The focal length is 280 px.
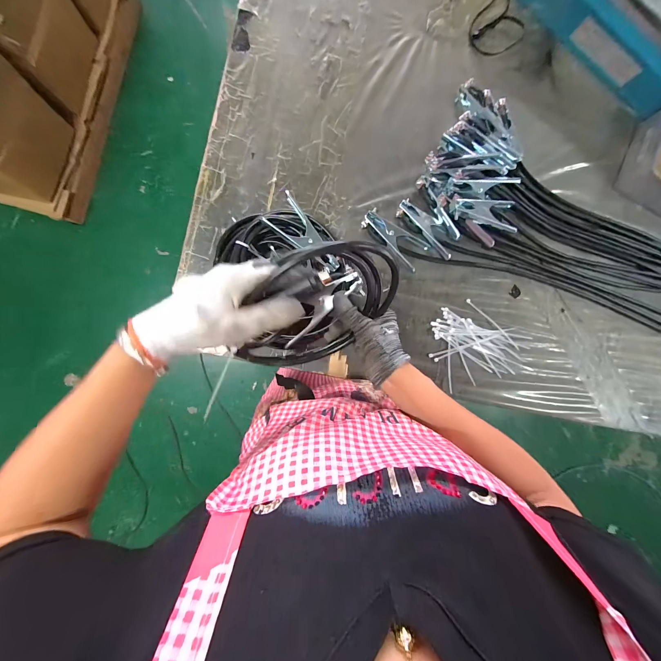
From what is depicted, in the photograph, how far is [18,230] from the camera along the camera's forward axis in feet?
3.588

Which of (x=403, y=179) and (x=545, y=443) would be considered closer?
(x=403, y=179)

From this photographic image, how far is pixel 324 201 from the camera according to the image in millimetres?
520

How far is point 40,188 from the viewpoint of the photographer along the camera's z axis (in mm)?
947

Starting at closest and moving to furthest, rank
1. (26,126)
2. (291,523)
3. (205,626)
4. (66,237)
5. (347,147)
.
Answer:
(205,626)
(291,523)
(347,147)
(26,126)
(66,237)

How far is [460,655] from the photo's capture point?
12.9 centimetres

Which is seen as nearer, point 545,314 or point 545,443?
point 545,314

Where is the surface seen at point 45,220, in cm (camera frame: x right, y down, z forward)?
(-110.5, -42.6, 107.7)

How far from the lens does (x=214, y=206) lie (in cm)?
48.9

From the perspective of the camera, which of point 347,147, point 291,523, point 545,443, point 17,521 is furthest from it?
point 545,443

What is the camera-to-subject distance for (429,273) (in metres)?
0.544

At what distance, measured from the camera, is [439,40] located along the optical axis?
0.554 meters

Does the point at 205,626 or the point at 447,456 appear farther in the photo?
the point at 447,456

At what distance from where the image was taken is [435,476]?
21.3 cm

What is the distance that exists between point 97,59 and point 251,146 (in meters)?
1.075

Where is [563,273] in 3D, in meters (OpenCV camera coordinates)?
(0.484, -0.118, 0.575)

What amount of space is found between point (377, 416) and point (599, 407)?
1.932 feet

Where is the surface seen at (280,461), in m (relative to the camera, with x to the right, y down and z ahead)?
(-0.042, 0.109, 0.231)

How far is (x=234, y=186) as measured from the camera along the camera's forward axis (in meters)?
0.493

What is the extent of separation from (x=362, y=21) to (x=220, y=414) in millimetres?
1294

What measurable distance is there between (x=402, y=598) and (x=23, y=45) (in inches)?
57.38

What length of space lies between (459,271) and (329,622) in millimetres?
553
